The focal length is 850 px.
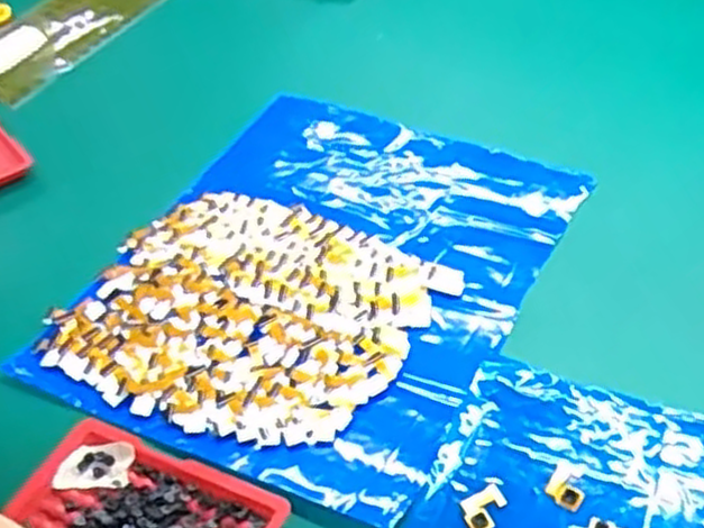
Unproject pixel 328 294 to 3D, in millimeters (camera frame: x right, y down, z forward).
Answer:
(-10, 15, 399)

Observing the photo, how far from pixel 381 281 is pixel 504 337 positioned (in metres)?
0.066

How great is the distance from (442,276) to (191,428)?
13.5 centimetres

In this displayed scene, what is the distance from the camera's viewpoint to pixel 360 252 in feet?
1.372

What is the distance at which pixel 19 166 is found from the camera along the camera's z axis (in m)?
0.484

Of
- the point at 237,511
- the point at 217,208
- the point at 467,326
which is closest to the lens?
the point at 237,511

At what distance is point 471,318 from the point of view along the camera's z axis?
1.259ft

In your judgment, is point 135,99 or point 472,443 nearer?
point 472,443

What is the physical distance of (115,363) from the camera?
382mm

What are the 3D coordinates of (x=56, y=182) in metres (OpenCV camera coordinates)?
(-0.160, -0.043, 0.494)

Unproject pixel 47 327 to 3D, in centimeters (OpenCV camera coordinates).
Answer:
(-13.6, 3.0, 40.0)

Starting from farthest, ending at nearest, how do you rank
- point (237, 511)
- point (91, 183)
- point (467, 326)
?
1. point (91, 183)
2. point (467, 326)
3. point (237, 511)

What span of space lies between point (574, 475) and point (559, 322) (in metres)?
0.087

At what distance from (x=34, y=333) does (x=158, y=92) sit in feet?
0.661

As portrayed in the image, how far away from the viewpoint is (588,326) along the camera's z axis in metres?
0.388

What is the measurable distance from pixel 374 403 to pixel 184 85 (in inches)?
11.06

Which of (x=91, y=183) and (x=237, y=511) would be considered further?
(x=91, y=183)

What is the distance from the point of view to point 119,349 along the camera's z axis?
38.8 cm

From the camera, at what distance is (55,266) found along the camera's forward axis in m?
0.444

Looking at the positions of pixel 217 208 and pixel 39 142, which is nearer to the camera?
pixel 217 208

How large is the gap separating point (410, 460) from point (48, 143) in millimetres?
289

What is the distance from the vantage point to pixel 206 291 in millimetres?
411

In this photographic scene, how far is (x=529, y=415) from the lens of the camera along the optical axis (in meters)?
0.344
